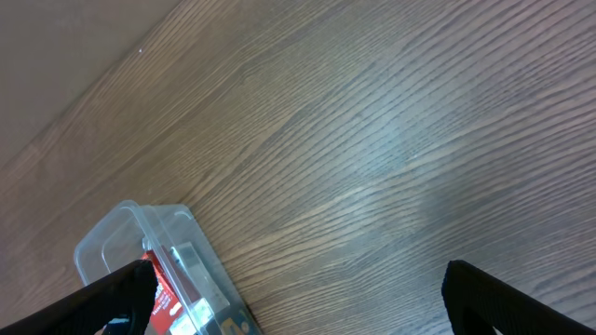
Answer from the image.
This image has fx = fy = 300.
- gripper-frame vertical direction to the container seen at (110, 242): down
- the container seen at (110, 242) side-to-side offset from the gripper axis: 10.8 in left
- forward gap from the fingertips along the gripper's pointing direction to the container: 11.0 in
